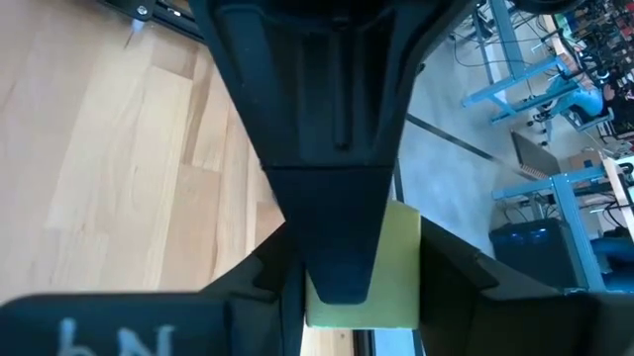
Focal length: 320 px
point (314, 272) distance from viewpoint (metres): 0.07
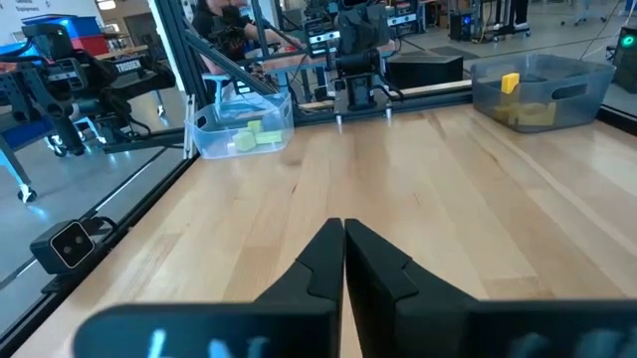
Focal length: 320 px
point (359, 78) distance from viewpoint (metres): 0.69
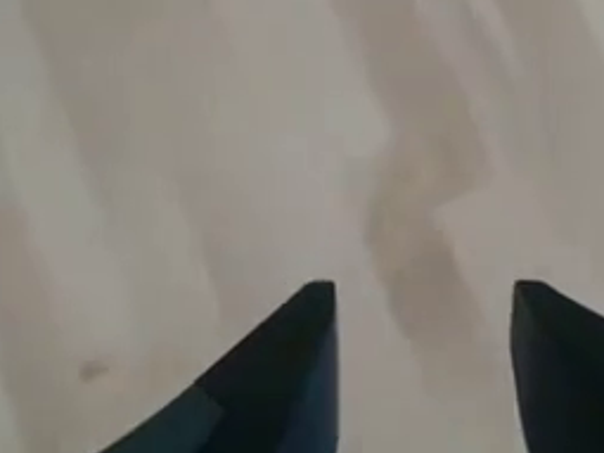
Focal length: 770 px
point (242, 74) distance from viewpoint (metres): 0.50
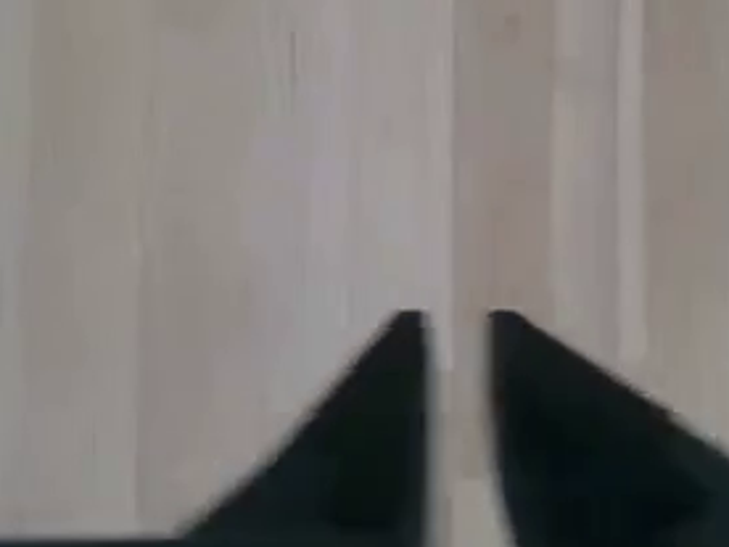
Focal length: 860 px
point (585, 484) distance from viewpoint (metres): 0.07
